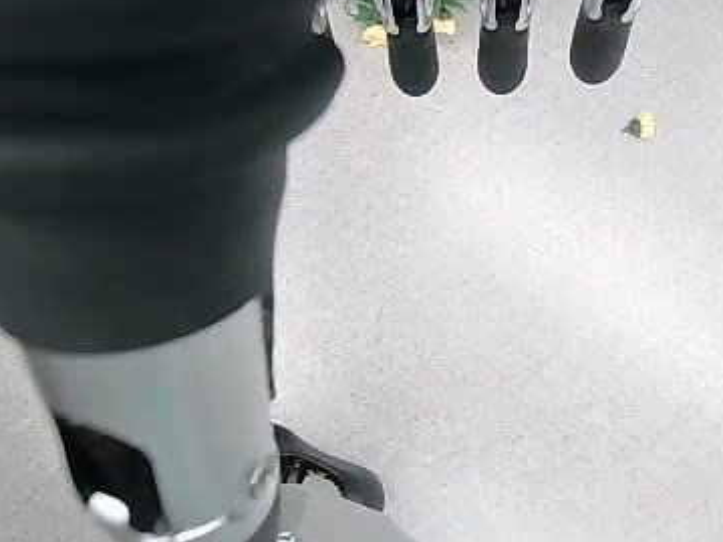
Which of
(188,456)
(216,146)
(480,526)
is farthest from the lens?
(480,526)

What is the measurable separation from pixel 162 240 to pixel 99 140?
0.48 inches

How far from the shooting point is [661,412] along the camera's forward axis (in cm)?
58.5

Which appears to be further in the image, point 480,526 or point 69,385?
point 480,526

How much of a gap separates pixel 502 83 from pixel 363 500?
0.446 meters

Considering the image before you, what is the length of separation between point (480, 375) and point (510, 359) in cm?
3.3

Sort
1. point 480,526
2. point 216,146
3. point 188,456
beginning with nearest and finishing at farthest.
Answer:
1. point 216,146
2. point 188,456
3. point 480,526

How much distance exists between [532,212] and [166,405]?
0.580 m

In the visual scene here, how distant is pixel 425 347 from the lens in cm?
60.0

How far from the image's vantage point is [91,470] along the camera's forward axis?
0.276 feet

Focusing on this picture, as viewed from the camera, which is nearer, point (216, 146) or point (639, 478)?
point (216, 146)

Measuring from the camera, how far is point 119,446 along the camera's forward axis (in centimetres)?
8.1

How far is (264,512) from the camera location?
0.334 ft

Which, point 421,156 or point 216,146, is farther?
point 421,156

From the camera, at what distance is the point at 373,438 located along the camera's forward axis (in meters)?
0.588

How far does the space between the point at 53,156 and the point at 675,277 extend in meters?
0.644

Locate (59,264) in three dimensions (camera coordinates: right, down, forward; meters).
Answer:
(-0.029, -0.001, 0.064)

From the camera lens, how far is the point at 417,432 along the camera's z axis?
58.8cm

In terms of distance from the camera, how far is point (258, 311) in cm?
7.9

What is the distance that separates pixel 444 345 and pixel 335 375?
0.346 ft

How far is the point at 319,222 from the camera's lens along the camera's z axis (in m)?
0.622

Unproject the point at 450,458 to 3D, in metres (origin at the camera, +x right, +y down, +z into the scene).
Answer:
(0.082, 0.171, 0.583)

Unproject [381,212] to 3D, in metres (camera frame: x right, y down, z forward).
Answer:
(0.021, -0.058, 0.622)
